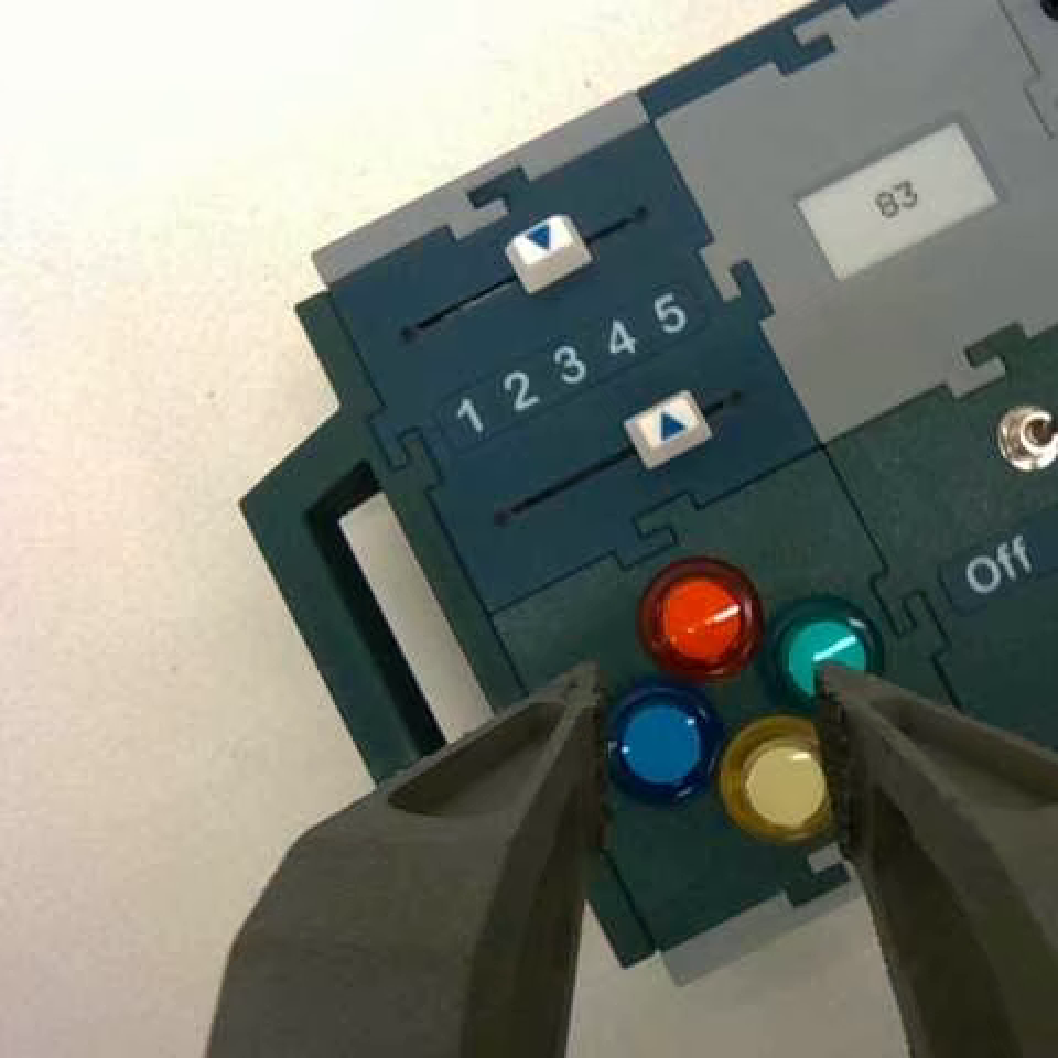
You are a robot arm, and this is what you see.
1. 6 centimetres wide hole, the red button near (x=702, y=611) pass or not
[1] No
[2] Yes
2
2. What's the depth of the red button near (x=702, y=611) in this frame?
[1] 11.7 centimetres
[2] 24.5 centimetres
2
